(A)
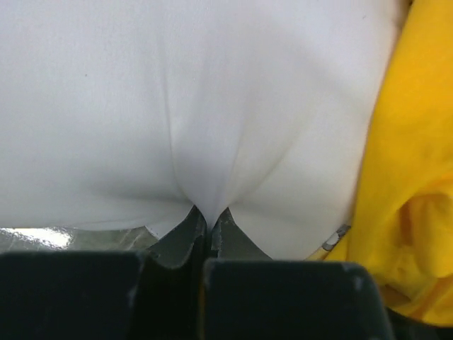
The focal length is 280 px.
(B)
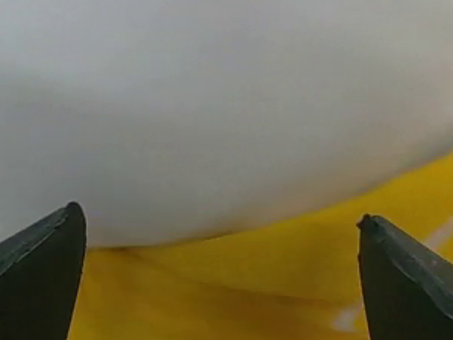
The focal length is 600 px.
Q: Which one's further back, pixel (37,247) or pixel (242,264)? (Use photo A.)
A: Pixel (37,247).
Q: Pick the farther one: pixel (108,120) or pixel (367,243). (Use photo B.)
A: Pixel (108,120).
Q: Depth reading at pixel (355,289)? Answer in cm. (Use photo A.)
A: 3.1 centimetres.
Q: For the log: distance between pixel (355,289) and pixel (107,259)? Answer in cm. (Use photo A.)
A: 3.0 centimetres.
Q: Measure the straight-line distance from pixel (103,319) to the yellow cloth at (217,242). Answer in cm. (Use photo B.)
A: 5.1 centimetres.
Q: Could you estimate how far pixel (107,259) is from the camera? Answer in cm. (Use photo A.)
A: 3.4 centimetres.
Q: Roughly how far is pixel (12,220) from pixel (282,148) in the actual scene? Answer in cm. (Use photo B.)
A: 9.5 centimetres.
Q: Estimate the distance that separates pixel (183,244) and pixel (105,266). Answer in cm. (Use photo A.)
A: 5.4 centimetres.
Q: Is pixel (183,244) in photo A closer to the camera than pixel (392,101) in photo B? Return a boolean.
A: True
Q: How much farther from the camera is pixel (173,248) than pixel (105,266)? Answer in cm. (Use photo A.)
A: 4.9 centimetres.
